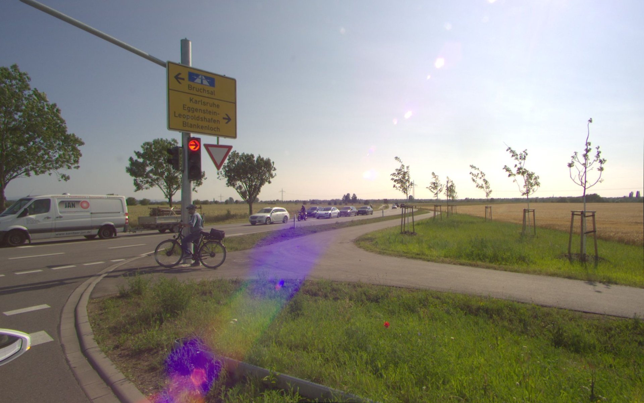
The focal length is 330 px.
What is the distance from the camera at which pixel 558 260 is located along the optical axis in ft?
38.8

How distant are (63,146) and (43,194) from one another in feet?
51.5

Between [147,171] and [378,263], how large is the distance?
36764 millimetres

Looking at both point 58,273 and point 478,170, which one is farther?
point 478,170

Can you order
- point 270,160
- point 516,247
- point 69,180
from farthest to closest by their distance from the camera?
point 270,160
point 69,180
point 516,247

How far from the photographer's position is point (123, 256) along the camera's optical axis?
34.5ft

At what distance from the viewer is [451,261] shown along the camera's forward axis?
430 inches

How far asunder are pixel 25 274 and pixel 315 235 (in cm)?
1371

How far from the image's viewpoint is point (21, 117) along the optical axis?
27.6 metres

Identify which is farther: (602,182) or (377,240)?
(377,240)

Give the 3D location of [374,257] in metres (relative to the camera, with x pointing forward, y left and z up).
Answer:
(11.63, -1.85, -1.70)

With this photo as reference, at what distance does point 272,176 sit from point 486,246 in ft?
140

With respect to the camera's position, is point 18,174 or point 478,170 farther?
point 478,170

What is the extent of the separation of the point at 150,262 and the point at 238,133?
4421mm

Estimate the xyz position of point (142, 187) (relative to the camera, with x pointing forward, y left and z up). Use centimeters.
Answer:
(3674, 2009, 215)

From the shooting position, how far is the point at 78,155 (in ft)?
92.9

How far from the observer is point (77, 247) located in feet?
43.4

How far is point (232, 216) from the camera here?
47902mm

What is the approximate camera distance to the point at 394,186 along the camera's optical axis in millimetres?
21059

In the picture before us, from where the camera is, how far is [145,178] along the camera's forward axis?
3672 cm

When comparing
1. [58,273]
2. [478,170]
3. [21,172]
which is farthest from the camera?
[478,170]

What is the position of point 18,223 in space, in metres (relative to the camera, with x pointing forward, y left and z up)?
(14.56, 13.45, -0.66)

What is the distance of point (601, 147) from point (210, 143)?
13686mm
